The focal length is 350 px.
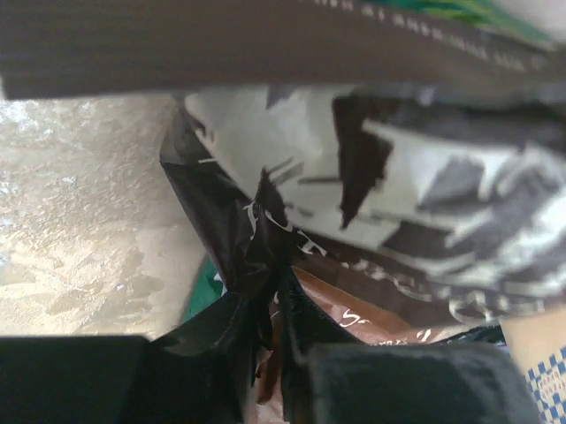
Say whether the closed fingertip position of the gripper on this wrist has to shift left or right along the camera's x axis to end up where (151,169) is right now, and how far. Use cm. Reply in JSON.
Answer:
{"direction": "left", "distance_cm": 3.7}

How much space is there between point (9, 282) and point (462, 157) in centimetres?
15.8

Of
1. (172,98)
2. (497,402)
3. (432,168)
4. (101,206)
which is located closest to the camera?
(497,402)

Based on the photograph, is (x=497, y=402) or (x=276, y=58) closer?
(x=497, y=402)

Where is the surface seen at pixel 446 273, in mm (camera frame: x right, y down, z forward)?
(38, 14, 83)

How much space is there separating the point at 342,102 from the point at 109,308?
154 millimetres

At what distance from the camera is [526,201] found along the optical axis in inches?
2.65

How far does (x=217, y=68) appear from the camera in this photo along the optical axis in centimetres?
6.8

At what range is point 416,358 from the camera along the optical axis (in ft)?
0.10

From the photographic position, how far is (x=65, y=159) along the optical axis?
0.10 meters

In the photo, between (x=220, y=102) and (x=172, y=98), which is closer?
(x=220, y=102)

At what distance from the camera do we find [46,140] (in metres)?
0.10

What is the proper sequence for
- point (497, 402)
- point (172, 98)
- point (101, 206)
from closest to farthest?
point (497, 402) → point (172, 98) → point (101, 206)

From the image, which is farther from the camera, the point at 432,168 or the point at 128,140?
the point at 128,140

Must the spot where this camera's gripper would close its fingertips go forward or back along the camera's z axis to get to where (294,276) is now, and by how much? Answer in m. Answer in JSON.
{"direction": "back", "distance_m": 0.021}

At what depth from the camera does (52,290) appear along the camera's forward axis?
141mm

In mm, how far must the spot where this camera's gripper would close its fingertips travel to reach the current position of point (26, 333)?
116

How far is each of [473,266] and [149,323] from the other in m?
0.17

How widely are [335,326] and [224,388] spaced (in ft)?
0.10

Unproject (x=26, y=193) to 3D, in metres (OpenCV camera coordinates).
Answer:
(-0.080, -0.007, 0.105)

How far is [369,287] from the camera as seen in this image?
0.12 metres

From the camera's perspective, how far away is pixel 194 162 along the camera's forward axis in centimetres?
10.8

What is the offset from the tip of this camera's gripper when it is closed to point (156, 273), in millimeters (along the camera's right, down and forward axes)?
(-51, 2, 8)

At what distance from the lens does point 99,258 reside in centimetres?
13.7

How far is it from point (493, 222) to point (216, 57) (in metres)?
0.07

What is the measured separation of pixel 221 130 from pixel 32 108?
2.07 inches

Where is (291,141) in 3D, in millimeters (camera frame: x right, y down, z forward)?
(1, -16, 73)
